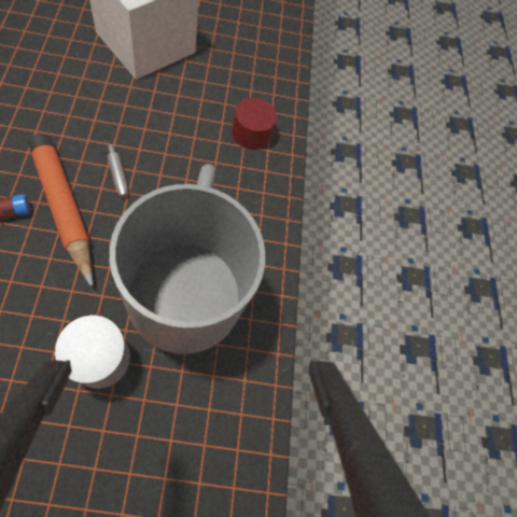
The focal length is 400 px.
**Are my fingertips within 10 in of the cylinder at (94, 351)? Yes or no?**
Yes

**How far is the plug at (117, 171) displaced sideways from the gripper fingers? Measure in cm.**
Left by 7.4 cm

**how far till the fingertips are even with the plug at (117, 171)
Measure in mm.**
Approx. 222 mm

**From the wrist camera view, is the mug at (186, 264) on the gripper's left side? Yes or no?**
Yes

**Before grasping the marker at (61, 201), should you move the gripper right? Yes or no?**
No

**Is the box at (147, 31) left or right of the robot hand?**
Left

